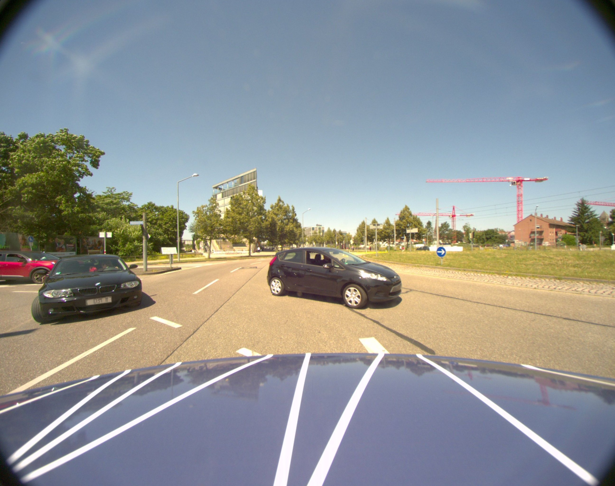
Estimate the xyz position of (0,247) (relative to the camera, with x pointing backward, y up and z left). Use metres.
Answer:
(-20.54, -0.18, 29.36)

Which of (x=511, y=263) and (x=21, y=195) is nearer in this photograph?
(x=511, y=263)

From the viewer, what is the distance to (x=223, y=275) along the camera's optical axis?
1229 cm

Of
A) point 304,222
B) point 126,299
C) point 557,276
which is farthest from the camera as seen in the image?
point 304,222

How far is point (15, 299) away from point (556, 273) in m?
20.0

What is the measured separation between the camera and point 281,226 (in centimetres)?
4284

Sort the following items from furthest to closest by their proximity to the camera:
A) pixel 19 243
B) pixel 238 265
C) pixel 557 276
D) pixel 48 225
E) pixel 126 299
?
pixel 48 225, pixel 19 243, pixel 238 265, pixel 557 276, pixel 126 299

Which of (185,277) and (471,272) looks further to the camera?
(185,277)

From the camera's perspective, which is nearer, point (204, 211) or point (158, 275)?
point (158, 275)

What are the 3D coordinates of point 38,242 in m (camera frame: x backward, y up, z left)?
(-23.71, 0.33, 29.71)

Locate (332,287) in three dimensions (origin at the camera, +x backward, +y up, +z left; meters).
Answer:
(-5.56, -1.07, -0.61)

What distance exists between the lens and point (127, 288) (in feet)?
17.4

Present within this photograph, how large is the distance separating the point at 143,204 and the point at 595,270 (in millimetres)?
95356

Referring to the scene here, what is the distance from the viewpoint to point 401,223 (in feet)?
231

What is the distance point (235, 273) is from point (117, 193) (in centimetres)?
5713

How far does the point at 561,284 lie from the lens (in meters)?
7.18

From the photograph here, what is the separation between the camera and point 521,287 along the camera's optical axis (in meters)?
7.11

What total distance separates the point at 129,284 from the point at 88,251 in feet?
116

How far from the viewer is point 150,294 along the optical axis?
315 inches

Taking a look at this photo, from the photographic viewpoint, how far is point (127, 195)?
5189 centimetres

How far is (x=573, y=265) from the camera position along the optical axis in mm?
10546

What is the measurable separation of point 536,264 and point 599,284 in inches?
216

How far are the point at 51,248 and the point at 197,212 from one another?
16096 mm
